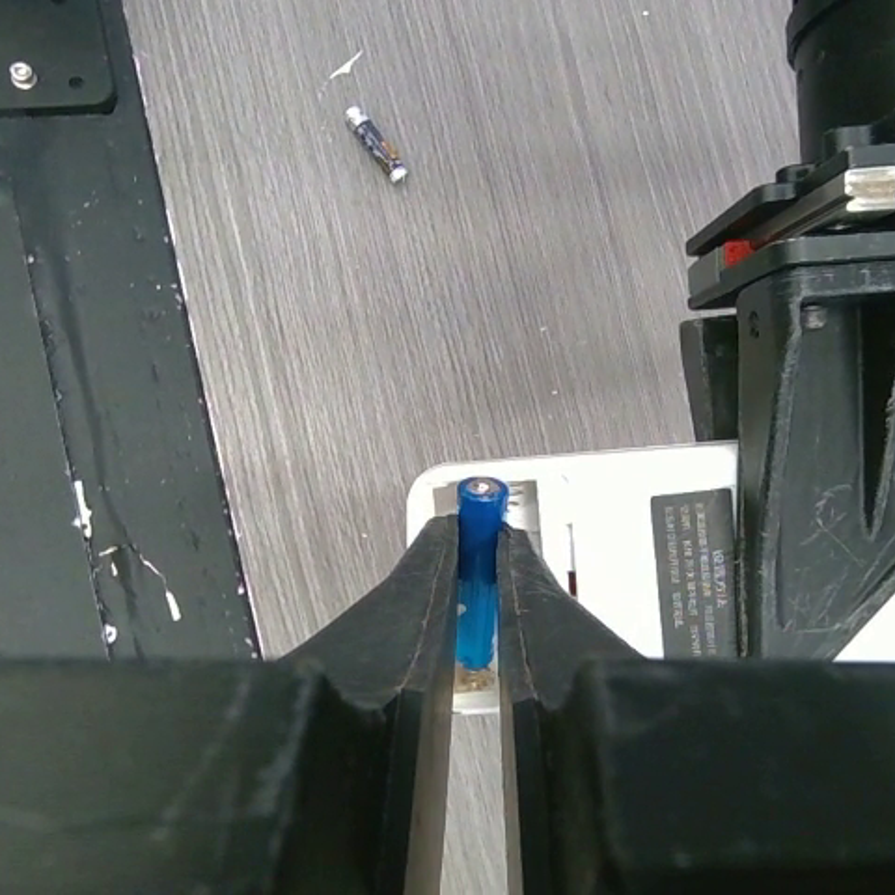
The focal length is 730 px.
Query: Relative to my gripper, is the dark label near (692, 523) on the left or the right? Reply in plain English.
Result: I'm going with right.
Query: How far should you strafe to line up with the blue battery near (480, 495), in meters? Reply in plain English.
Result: Should be 0.001 m right.
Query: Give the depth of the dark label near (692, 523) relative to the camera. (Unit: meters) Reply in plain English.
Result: It's about 0.150 m away.
